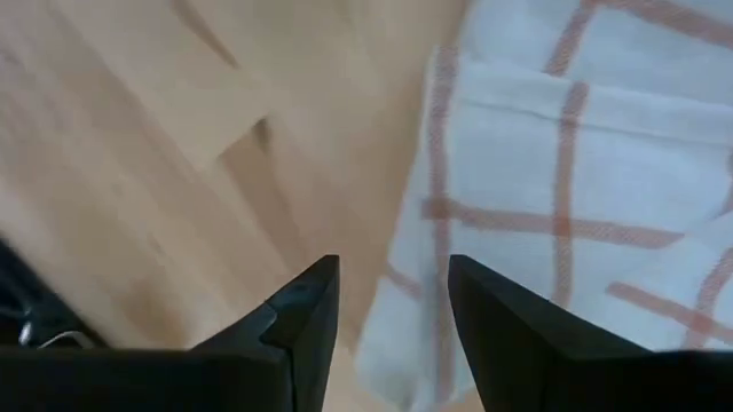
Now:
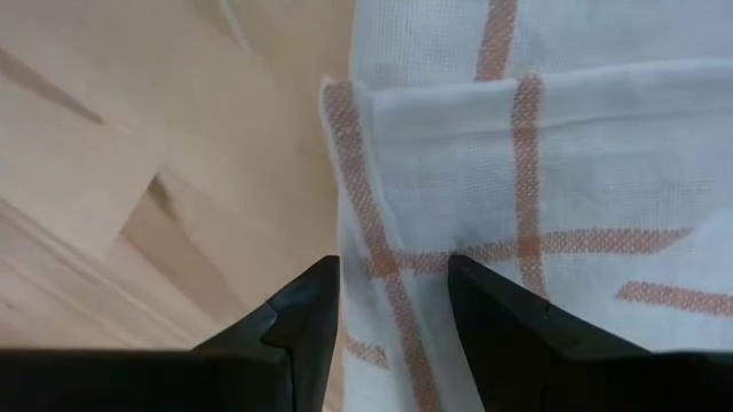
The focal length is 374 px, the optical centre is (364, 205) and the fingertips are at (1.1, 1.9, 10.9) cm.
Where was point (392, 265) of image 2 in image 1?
[444, 213]
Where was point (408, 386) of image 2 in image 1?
[431, 321]
